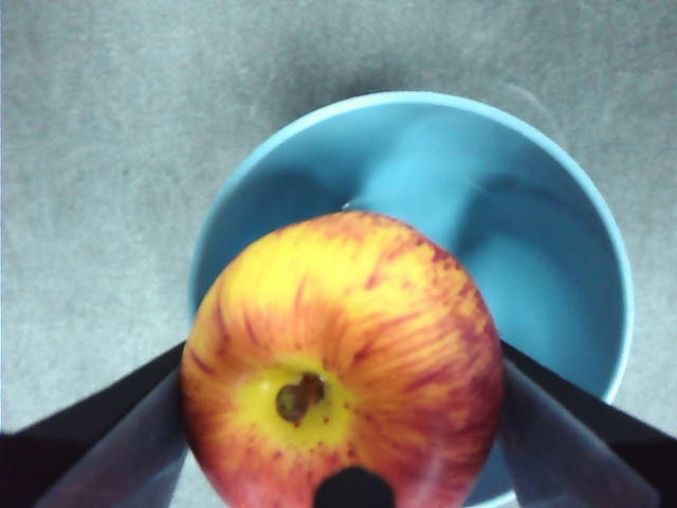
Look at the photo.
<question>Of point (x=16, y=407) and point (x=610, y=324), which one is farther from the camera?</question>
<answer>Point (x=16, y=407).</answer>
<question>Is it the light-blue bowl at (x=508, y=211) or the grey table at (x=94, y=160) that's closer to the camera?</question>
<answer>The light-blue bowl.</answer>
<question>Which one's further back, point (x=189, y=266) or point (x=385, y=372)?</question>
<answer>Point (x=189, y=266).</answer>
<question>How far away from the viewer does point (x=134, y=157) sit? Roughly is fine.</question>
<answer>187 millimeters.</answer>
<question>Tell me the distance from the camera to point (x=166, y=276). Roughly is fine.</question>
<answer>193 millimeters.</answer>
<question>At what distance from the camera does point (x=417, y=194) appear? Roughly is fine.</question>
<answer>172 millimeters.</answer>
<question>Measure the light-blue bowl at (x=508, y=211) to the grey table at (x=94, y=160), straight line. Roughly is fine.</question>
<answer>157 millimeters.</answer>
<question>How far apart are point (x=610, y=324) and point (x=134, y=157) in real space, point to point? Roughly is fine.</question>
<answer>173 millimeters.</answer>
